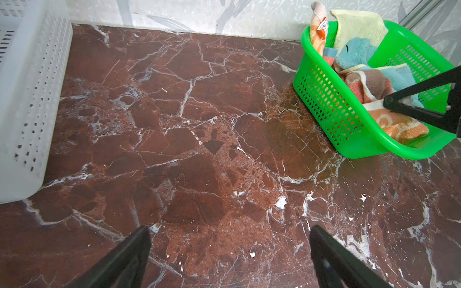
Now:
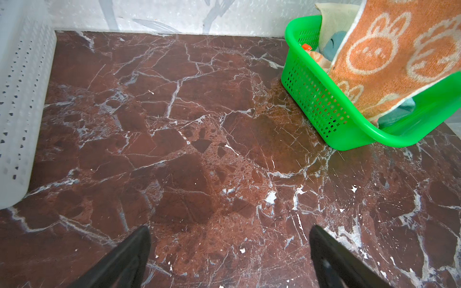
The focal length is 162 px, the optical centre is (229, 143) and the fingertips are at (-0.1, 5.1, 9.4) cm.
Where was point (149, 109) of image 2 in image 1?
[162, 107]
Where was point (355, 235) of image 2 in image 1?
[364, 244]
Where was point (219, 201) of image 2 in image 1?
[230, 203]
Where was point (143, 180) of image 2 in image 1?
[155, 178]
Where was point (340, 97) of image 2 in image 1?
[355, 105]
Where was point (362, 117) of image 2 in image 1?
[377, 126]
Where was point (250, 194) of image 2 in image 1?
[260, 198]
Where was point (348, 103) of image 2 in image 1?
[364, 112]
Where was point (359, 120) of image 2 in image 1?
[374, 129]
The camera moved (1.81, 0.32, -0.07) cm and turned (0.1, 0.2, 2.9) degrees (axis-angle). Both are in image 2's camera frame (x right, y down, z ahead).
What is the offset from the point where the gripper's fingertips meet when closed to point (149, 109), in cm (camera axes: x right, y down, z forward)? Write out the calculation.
Match in image 1: (162, 107)
Lens distortion: small
Corrected for the turn = (162, 107) rotated by (-0.1, -0.2, -2.9) degrees = (160, 111)
Shift in x = 160 − 149 = 11 px
Pixels from centre = 160 − 229 = -69 px
Depth = (focal length × move right − pixels from centre × move ahead) ÷ shift = (162 × 1.81 − (-69) × (-0.07)) ÷ 11 = (293.22 − 4.83) ÷ 11 = 288.39 ÷ 11 = 26.2 cm
Right of the camera ≈ -13.0 cm
Down from the camera ≈ -5.2 cm
From the fingertips = (right, down, depth) − fingertips = (-13.0, -5.2, 26.2) − (-0.1, 5.1, 9.4) = (-12.9, -10.3, 16.8) cm
Would the fingertips close on that exact spot? no
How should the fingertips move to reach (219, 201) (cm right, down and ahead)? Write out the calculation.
Match in image 1: (230, 203)
Lens distortion: small
Corrected for the turn = (230, 203) rotated by (-0.1, -0.2, -2.9) degrees = (232, 203)
Shift in x = 232 − 219 = 13 px
Pixels from centre = 232 − 229 = 3 px
Depth = (focal length × move right − pixels from centre × move ahead) ÷ shift = (162 × 1.81 − 3 × (-0.07)) ÷ 13 = (293.22 − (-0.21)) ÷ 13 = 293.43 ÷ 13 = 22.6 cm
Right of the camera ≈ -1.4 cm
Down from the camera ≈ 7.5 cm
From the fingertips = (right, down, depth) − fingertips = (-1.4, 7.5, 22.6) − (-0.1, 5.1, 9.4) = (-1.3, 2.4, 13.2) cm
Would the fingertips close on that exact spot? no
